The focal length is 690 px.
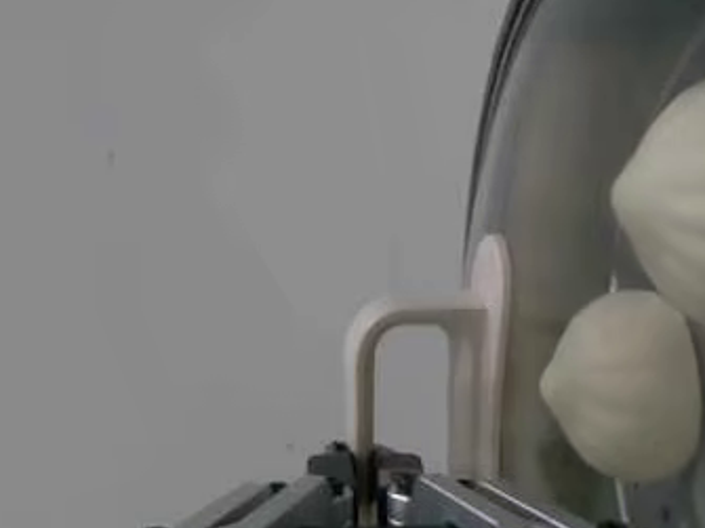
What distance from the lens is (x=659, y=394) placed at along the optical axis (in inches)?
10.17

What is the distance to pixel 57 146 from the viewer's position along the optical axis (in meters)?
0.528

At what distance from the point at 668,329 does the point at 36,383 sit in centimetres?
47.0

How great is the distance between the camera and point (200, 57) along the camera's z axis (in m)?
0.529

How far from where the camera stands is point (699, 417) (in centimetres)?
26.5

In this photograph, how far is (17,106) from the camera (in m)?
0.525

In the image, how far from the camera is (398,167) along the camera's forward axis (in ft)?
1.776

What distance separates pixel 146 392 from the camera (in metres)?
0.543

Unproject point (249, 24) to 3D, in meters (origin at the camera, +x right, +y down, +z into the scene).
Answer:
(-0.079, -0.181, 0.530)

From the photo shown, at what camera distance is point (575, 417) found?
11.13 inches

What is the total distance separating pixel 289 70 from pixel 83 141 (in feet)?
0.551

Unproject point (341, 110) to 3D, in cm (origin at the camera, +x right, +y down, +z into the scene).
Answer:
(-0.9, -11.7, 53.7)

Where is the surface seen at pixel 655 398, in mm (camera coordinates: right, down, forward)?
(113, 50, 259)

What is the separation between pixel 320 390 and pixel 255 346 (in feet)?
0.206

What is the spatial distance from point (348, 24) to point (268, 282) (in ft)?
0.677

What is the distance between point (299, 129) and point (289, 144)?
14 millimetres

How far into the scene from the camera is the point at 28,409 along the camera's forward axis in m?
0.540

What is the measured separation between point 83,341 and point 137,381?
0.175ft
